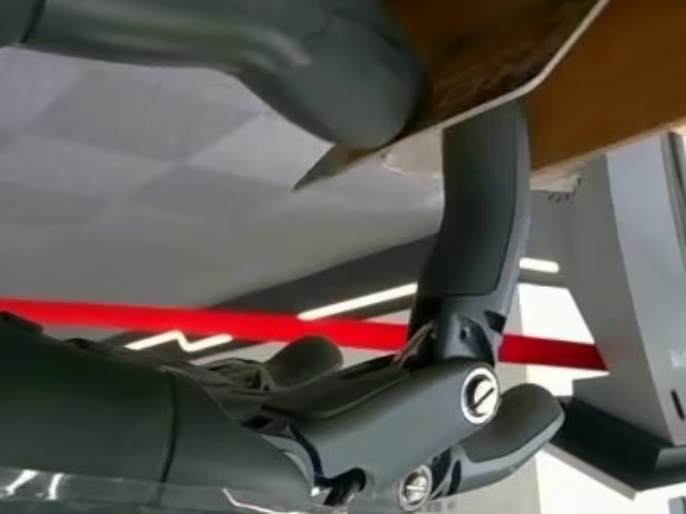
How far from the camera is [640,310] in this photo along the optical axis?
124.4cm

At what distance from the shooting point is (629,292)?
1.247m

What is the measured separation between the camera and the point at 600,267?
129.4 cm

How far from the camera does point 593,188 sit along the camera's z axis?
132.6 centimetres

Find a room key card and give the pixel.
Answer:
(502, 61)

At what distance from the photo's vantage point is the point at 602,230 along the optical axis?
1299mm
